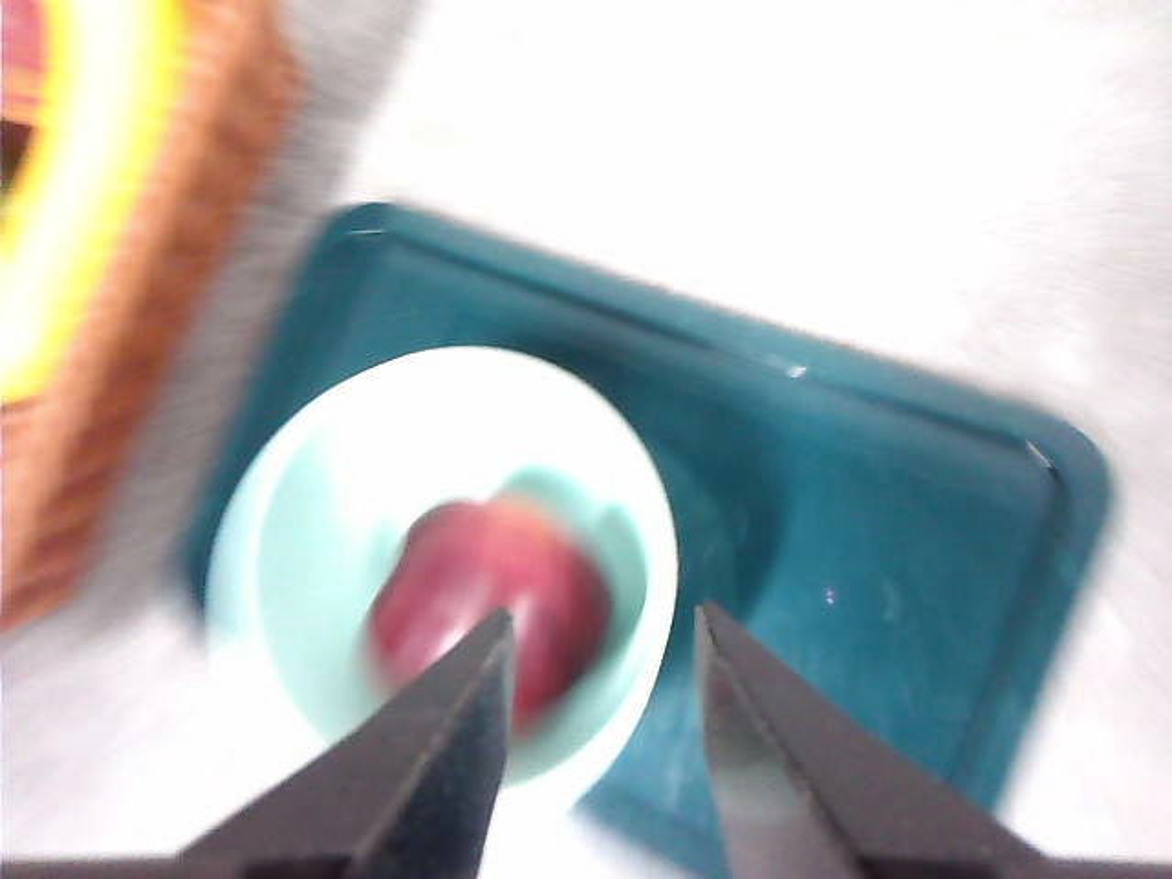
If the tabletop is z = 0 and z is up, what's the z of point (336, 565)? It's 3.3 cm up.
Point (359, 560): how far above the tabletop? It's 2.6 cm up.
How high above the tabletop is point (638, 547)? It's 3.4 cm up.
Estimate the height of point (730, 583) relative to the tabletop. It's 0.0 cm up.
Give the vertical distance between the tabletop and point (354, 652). It's 3.3 cm up.
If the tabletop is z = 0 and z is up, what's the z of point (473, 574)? It's 5.3 cm up.
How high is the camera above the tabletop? It's 25.7 cm up.
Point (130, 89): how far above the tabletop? Its height is 6.0 cm.
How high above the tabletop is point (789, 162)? Its height is 0.0 cm.
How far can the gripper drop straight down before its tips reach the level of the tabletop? The tips are 13.4 cm up.
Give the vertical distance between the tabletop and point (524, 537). It's 4.6 cm up.
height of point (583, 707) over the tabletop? Its height is 4.0 cm.
